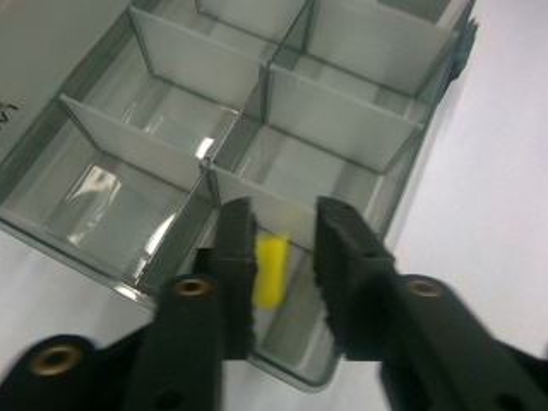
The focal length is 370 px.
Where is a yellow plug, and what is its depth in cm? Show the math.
Position in the image: (271, 250)
Edges: (269, 307), (271, 235)
Apparent size = sqrt((271 - 269)**2 + (307 - 235)**2) = 72 px
Real size ~ 2.8 cm
Depth = focal length * real size / apparent size = 370 * 2.8 / 72 = 14.4 cm
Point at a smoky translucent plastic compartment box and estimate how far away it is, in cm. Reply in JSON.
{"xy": [225, 100], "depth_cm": 18.2}
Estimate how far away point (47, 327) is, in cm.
15.1
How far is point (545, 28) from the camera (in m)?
0.209
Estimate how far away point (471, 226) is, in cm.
16.9
